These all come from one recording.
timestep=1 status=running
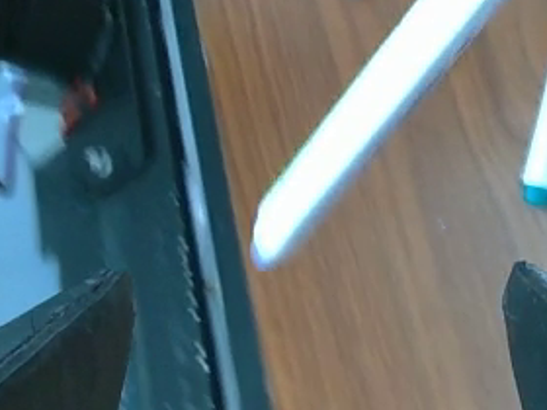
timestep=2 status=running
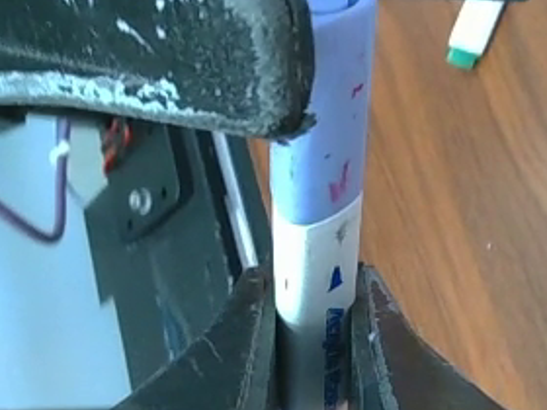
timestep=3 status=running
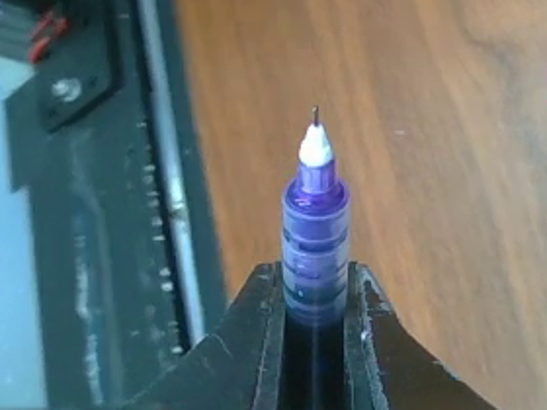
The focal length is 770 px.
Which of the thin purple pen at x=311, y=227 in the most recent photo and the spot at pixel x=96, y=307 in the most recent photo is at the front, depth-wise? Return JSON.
{"value": "thin purple pen at x=311, y=227 in the most recent photo"}
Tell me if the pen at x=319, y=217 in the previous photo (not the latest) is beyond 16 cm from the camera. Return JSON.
{"value": false}
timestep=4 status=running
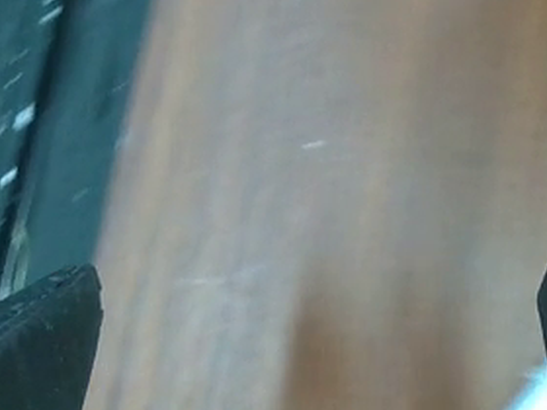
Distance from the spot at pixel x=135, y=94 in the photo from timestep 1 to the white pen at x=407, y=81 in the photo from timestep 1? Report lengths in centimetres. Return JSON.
{"value_cm": 31.6}
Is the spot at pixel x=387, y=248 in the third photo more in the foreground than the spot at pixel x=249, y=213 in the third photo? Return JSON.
{"value": true}
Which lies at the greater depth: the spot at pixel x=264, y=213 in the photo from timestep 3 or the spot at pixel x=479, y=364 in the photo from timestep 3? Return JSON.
{"value": "spot at pixel x=264, y=213 in the photo from timestep 3"}
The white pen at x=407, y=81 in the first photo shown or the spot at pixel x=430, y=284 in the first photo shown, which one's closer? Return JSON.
{"value": "white pen at x=407, y=81 in the first photo shown"}
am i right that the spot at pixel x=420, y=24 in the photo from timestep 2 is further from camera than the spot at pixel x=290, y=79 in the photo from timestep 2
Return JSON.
{"value": true}
